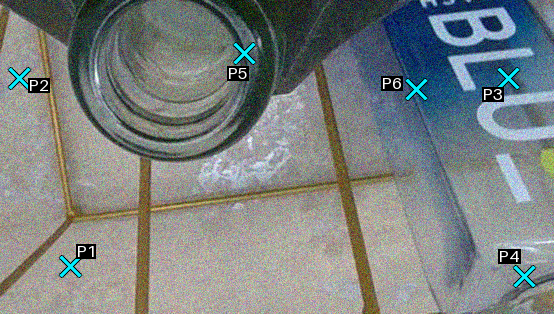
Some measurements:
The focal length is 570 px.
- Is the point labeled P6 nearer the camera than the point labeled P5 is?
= No.
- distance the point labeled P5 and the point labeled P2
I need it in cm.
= 33.0
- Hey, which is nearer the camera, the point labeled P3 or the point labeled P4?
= point labeled P4
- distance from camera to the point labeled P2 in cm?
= 38.2
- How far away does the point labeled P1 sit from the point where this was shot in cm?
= 40.8
